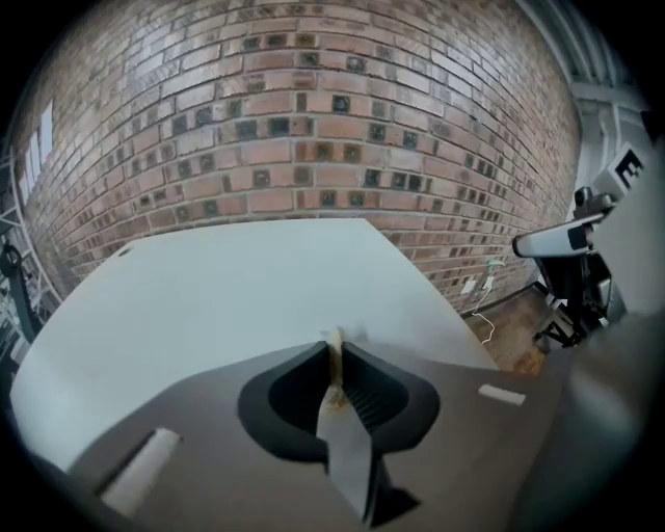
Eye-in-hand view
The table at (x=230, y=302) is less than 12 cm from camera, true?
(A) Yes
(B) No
(B)
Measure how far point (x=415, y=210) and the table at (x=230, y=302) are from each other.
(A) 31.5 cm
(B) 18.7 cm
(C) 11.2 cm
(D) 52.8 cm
(D)
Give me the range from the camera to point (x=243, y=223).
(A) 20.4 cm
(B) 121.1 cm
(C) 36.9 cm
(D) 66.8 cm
(C)
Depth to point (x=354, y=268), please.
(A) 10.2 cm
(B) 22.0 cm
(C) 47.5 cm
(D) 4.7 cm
(B)
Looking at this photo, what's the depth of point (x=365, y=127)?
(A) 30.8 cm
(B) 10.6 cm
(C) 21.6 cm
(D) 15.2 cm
(A)
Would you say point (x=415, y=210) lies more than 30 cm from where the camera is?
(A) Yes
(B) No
(A)
